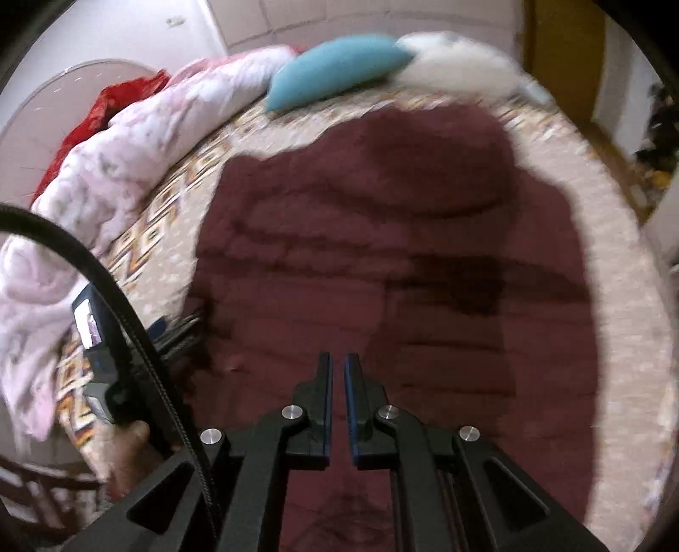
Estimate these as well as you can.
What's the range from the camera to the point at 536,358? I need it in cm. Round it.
18 cm
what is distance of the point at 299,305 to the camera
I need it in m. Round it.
0.26 m
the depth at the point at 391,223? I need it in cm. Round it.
26 cm
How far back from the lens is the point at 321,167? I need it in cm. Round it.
28 cm
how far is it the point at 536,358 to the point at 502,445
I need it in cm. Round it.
8 cm
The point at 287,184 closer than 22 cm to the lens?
no
